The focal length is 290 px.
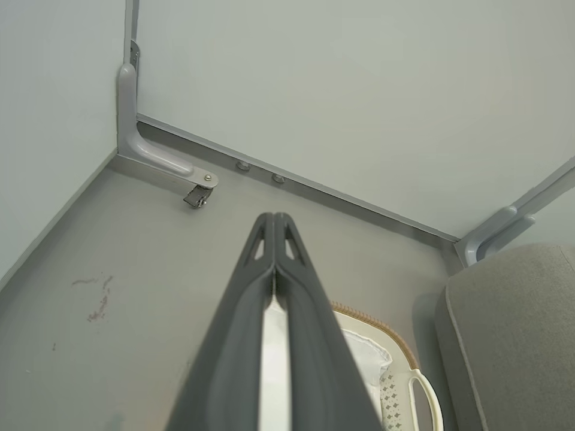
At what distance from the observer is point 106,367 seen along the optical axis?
1.341ft

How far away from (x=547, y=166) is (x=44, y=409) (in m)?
1.051

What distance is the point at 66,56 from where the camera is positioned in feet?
1.018

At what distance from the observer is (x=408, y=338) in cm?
67.5

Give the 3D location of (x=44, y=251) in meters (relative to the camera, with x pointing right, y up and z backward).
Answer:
(-0.415, -0.063, -0.462)

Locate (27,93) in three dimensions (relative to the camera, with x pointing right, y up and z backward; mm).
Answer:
(-273, 129, -273)

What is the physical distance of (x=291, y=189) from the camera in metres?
0.839

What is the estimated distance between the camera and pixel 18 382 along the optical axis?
13.91 inches

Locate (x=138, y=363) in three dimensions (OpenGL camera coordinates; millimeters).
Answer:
(-225, -225, -429)

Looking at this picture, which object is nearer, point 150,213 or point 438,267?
point 150,213

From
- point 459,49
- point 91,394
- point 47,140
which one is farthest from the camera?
point 459,49

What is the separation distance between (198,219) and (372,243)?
480 millimetres

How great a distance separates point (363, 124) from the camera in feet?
2.107

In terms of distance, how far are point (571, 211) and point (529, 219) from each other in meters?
0.104

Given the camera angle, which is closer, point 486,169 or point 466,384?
point 466,384

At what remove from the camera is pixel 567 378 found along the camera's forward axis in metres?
0.402

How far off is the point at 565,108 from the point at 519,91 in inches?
4.38

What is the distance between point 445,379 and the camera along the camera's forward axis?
642 mm

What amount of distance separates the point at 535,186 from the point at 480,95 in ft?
1.058

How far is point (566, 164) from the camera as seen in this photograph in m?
0.688

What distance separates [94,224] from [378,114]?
0.617 metres

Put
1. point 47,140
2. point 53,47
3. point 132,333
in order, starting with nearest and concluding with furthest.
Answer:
point 53,47 → point 47,140 → point 132,333

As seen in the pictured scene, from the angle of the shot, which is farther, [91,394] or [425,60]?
[425,60]
